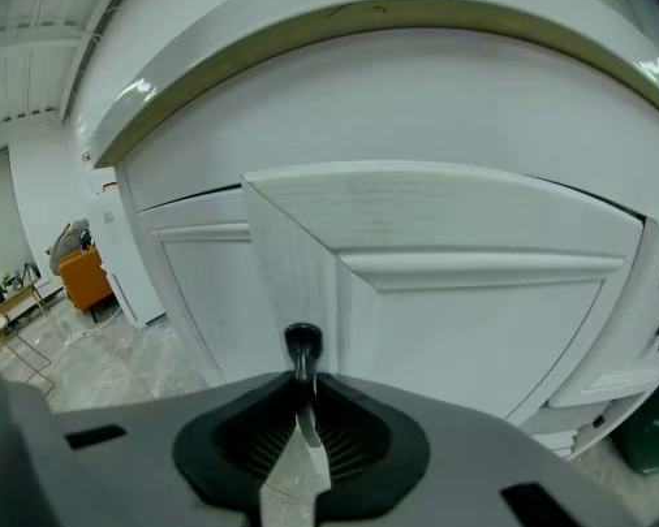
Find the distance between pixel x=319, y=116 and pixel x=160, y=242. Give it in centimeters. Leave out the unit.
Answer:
27.6
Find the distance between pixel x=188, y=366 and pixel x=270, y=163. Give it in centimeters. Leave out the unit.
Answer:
96.8
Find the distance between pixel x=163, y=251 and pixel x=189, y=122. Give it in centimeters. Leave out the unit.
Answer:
19.4
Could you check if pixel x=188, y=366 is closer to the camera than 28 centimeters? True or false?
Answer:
False
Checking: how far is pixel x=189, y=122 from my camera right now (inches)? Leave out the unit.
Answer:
5.5
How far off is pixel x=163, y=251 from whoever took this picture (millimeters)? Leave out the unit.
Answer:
239
